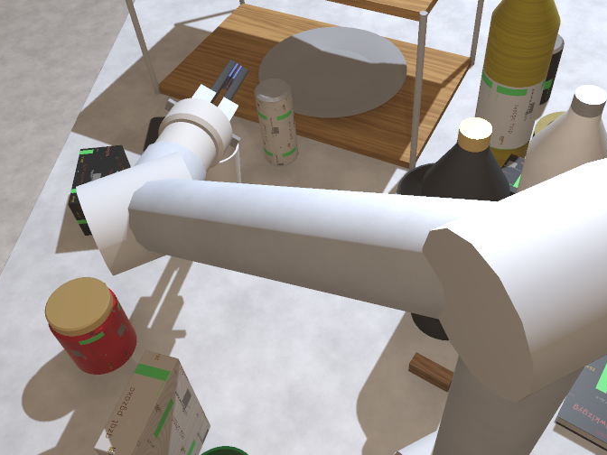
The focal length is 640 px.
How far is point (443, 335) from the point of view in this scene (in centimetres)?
77.8

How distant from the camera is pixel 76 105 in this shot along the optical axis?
235.7 cm

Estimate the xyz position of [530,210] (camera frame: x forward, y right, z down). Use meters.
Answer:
(0.279, 0.101, -0.007)

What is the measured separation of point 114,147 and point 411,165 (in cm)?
44.5

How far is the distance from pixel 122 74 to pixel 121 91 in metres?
0.051

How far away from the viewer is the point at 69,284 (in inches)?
29.77

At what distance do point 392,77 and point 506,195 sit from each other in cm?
52.6

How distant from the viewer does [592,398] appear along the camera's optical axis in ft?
2.311

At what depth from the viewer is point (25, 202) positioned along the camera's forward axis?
205.8 centimetres

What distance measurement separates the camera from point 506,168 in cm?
87.0

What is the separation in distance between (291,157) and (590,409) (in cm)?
55.0

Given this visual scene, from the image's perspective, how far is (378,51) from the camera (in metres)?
1.141

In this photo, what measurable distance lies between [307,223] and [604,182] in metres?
0.173

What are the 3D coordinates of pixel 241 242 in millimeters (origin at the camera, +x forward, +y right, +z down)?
(437, -42, 10)

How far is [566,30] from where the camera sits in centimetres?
118.2

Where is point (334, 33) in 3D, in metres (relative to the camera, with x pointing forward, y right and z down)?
(1.182, 0.058, -0.360)

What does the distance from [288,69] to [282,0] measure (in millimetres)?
261

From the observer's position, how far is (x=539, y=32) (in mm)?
786
